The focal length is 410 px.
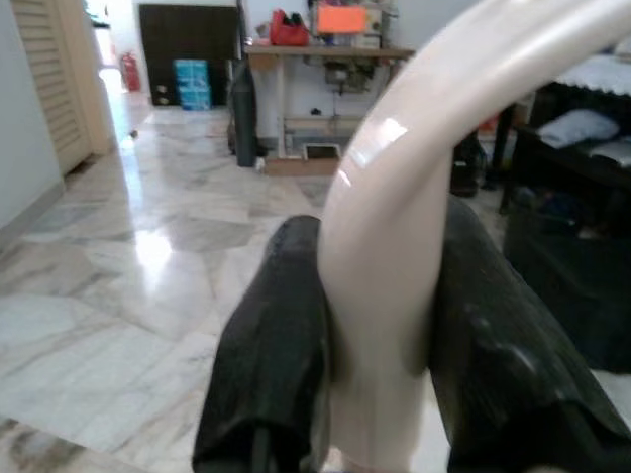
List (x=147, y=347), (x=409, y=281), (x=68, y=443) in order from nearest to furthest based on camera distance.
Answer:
1. (x=409, y=281)
2. (x=68, y=443)
3. (x=147, y=347)

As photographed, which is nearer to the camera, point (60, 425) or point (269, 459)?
point (269, 459)

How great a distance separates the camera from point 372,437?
8.5 centimetres

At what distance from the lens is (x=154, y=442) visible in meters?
0.888

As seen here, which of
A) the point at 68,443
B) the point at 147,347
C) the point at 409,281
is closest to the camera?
the point at 409,281

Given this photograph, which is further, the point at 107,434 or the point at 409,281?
the point at 107,434

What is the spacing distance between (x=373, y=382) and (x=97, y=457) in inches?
39.72

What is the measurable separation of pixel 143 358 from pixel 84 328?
0.244 meters

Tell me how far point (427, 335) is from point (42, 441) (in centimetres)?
109.9

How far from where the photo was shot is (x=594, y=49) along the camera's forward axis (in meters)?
0.069

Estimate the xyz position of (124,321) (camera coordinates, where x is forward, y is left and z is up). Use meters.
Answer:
(1.220, 0.568, -0.252)

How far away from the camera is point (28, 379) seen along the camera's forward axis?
40.18 inches

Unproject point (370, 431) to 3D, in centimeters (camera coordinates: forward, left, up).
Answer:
(8.4, -1.1, -4.0)

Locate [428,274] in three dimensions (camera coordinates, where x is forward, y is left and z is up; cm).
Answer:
(6.5, -1.8, -0.6)

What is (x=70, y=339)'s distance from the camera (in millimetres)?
1146

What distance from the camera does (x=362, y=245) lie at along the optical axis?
0.060m

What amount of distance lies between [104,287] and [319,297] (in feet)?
4.865

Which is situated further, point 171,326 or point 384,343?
point 171,326

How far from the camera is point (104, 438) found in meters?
0.894

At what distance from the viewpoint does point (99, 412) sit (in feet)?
3.100

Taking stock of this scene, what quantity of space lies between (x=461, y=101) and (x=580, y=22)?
2.0cm

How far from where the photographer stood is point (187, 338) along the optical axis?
3.811 ft
